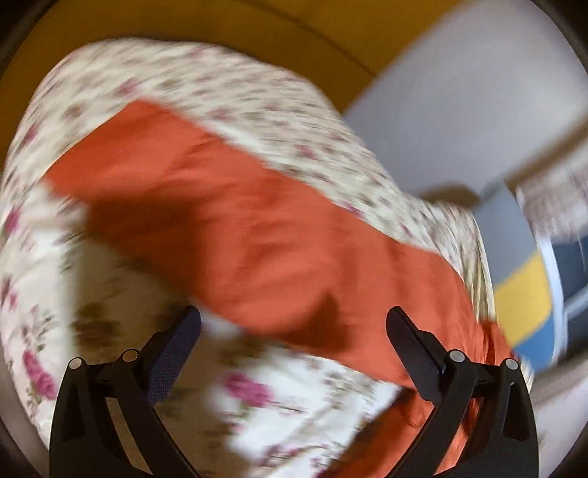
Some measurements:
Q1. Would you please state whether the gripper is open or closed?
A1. It is open.

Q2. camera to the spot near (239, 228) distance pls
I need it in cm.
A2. 13.1 cm

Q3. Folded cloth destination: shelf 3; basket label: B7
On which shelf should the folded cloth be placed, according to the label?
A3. Shelf 3.

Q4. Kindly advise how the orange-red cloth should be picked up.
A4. Pinch a raised fold of the cloth and lift it slowly, taking care not to catch the fabric beneath it.

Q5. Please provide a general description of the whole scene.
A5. A length of soft orange-red cloth lies across a pale fabric printed with flowers, with the two dark jaws of a gripper in the foreground. A brown surface is visible at the upper left, and blurred grey, white, blue and yellow areas appear towards the right.

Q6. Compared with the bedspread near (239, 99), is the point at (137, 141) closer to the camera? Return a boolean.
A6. true

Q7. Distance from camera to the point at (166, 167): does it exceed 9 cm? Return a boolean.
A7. true

